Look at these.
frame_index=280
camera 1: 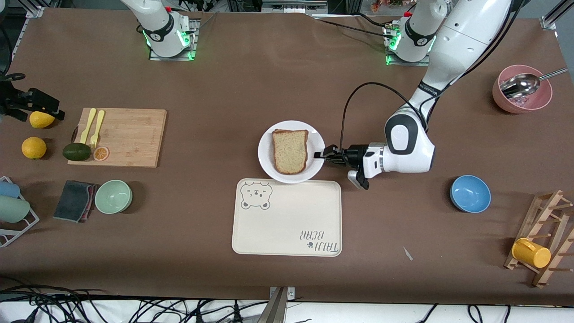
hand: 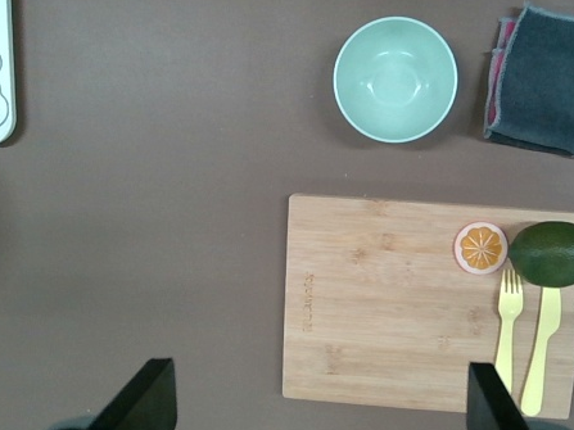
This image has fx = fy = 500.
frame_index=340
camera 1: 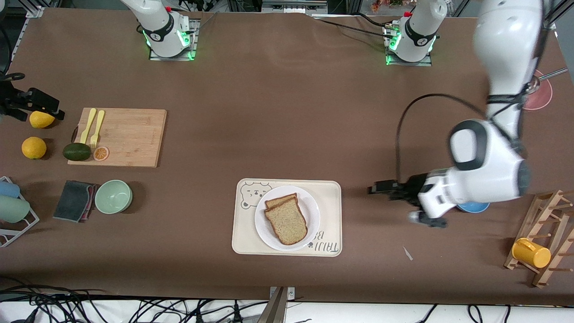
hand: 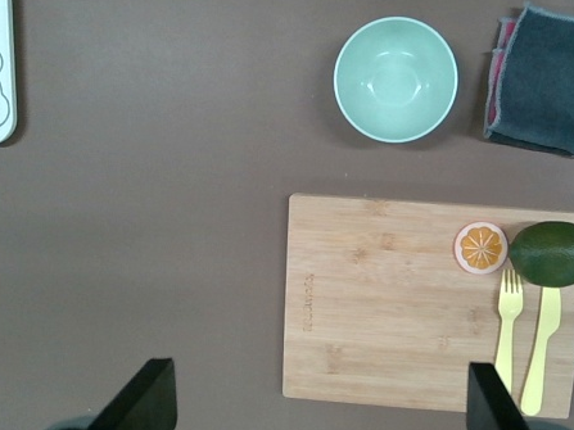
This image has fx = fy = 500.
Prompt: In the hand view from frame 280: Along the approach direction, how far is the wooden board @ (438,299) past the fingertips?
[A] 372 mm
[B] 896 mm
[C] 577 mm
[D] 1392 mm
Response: A

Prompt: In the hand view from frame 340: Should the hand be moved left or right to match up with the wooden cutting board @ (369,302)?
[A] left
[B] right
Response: B

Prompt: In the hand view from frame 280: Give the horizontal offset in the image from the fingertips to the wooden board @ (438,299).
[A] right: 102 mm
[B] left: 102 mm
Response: A

